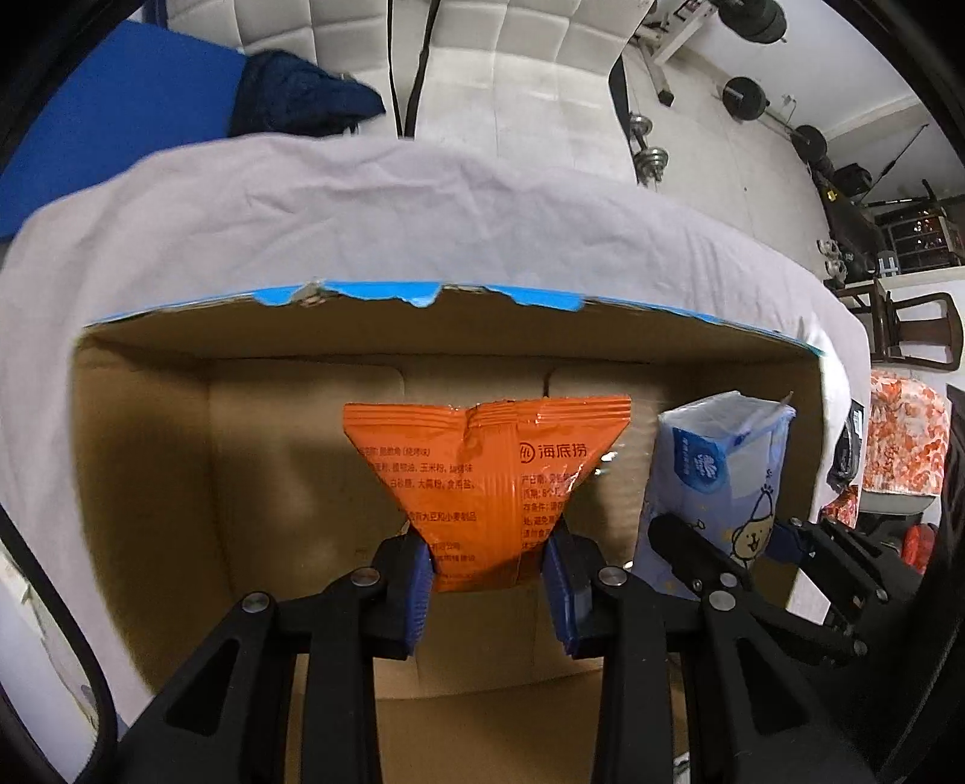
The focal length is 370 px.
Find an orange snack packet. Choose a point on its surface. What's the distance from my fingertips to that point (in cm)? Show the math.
Where the fingertips would meet: at (483, 503), depth ≈ 13.1 cm
Orange snack packet: at (488, 477), depth ≈ 9.2 cm
Ahead = object depth - fingertip depth = 9.2 - 13.1 = -3.9 cm
Right of the fingertips ≈ 0.1 cm
Down from the fingertips ≈ -1.7 cm
Distance = √(ahead² + right² + down²) = √((-3.9)² + 0.1² + (-1.7)²) = 4.3 cm
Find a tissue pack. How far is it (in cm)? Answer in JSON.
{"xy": [717, 471], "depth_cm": 10.3}
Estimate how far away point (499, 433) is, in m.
0.097
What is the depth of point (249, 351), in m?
0.152
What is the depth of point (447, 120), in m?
0.481
